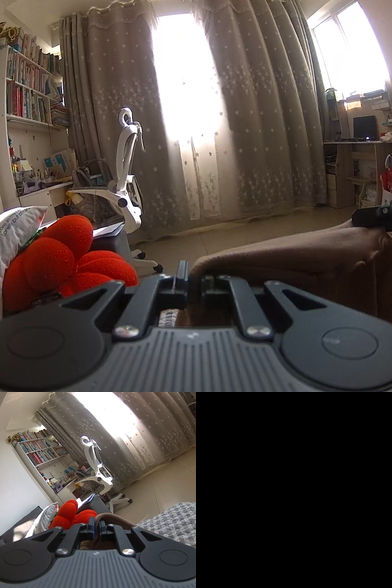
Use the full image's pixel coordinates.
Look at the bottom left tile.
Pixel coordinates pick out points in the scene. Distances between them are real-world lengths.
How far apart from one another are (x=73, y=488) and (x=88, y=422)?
1241mm

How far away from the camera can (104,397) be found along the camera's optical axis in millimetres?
1447

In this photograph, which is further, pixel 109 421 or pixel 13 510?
pixel 109 421

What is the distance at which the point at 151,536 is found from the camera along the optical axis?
7.1 cm

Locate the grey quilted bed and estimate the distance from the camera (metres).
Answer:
(184, 524), 0.280 metres

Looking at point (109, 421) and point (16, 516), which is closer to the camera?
point (16, 516)

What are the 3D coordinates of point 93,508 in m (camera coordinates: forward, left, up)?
(0.827, 0.032, -0.140)

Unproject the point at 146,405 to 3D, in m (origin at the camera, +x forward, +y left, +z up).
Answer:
(1.324, -0.808, 1.381)

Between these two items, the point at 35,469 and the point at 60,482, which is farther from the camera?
the point at 60,482

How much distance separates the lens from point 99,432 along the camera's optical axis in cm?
179.1

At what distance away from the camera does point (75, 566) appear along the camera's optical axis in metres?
0.043

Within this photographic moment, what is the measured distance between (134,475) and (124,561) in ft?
6.733

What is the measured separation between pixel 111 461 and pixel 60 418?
1.350m

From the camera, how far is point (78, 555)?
52 millimetres

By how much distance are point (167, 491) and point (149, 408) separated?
135.6cm

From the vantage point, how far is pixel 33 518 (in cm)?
96.8

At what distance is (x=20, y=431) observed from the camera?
5.171 feet

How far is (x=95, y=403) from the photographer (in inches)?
60.94
